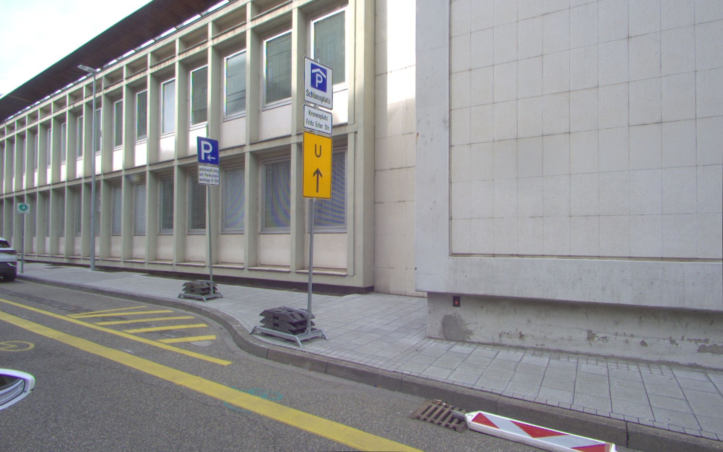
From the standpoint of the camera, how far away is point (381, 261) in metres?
9.45

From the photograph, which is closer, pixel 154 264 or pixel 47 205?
pixel 154 264

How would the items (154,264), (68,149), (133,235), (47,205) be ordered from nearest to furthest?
(154,264), (133,235), (68,149), (47,205)

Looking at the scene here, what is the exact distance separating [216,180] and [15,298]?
5.96 metres

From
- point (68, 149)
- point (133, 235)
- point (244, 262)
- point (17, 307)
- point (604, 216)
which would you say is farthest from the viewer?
point (68, 149)

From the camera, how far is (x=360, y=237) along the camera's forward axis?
9176 mm

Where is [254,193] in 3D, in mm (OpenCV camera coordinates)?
(-3364, -1191, 11560)

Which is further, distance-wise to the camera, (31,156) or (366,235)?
(31,156)

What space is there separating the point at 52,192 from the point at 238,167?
52.3 feet

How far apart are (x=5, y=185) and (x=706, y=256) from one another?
35.6 meters

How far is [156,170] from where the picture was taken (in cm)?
1462

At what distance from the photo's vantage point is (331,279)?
31.6ft

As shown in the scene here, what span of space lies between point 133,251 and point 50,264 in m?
6.81

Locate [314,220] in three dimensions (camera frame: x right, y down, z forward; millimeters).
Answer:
(-1355, -339, 10526)

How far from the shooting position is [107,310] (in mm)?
8072

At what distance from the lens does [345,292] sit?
379 inches

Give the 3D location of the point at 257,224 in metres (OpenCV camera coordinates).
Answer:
(-3.30, -0.24, 11.64)

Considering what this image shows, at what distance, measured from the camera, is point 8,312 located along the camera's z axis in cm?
764

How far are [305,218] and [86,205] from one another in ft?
45.0

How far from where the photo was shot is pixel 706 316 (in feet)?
13.4

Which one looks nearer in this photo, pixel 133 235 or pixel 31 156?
pixel 133 235

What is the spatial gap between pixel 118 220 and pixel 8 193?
14098mm

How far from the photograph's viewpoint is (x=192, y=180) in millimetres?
13697
